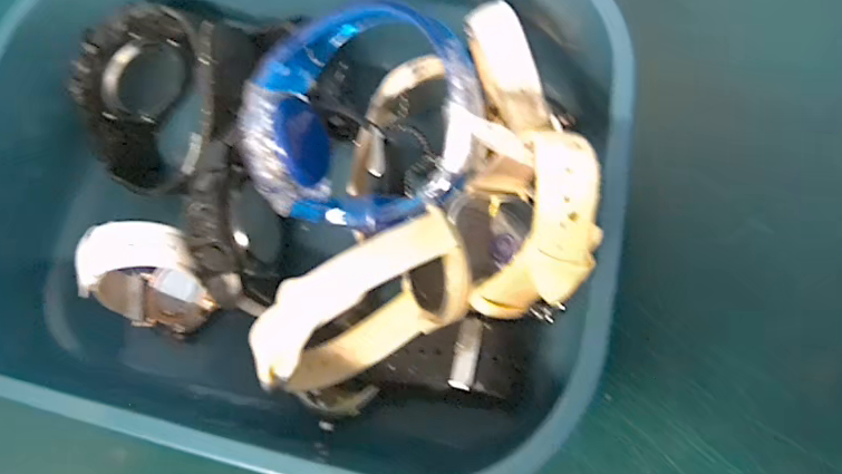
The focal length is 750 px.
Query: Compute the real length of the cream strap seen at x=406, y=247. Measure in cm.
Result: 7.4 cm
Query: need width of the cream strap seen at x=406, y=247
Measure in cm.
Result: 3.5 cm
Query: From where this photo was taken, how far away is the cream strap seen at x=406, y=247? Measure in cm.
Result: 22.8 cm
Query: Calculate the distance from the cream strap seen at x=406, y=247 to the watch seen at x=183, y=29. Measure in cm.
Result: 12.9 cm
